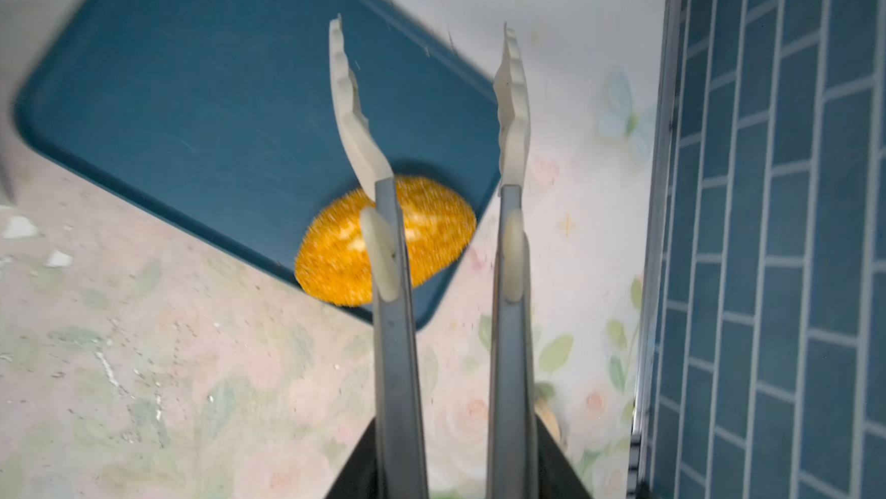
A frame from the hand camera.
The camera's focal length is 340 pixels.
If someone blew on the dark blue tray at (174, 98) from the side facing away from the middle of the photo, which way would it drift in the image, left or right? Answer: right
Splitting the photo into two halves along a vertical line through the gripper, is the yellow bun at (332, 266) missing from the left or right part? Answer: right
